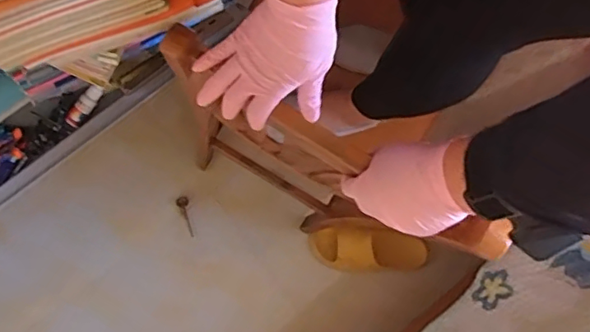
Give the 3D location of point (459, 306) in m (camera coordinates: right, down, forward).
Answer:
(0.250, 0.220, 0.998)

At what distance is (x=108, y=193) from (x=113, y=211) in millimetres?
47

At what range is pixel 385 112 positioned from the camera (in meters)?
0.84

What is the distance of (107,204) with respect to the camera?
4.262 feet

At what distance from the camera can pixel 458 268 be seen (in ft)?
4.66

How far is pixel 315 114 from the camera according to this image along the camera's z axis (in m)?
0.55

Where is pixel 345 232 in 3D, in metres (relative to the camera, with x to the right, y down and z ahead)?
(0.101, 0.148, 1.342)

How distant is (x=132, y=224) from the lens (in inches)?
51.60

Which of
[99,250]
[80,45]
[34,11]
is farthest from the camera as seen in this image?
[99,250]

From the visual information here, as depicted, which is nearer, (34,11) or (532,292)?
(34,11)

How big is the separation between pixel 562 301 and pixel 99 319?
906 mm

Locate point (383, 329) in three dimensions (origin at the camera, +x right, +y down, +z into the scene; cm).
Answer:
(18.3, 36.5, 136.9)

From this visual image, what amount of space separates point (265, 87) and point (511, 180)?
0.22 metres

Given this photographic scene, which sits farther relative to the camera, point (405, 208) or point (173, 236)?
point (173, 236)

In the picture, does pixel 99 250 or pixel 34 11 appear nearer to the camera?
pixel 34 11

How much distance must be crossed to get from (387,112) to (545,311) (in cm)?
35.5

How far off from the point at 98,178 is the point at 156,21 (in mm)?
869

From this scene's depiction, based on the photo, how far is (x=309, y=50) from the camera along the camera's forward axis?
0.48 meters

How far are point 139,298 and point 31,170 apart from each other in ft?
2.25

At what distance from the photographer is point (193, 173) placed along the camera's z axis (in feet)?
4.45

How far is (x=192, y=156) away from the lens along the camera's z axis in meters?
1.37

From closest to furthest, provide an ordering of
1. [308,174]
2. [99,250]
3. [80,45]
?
1. [80,45]
2. [308,174]
3. [99,250]

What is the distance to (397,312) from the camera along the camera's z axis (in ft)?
4.55
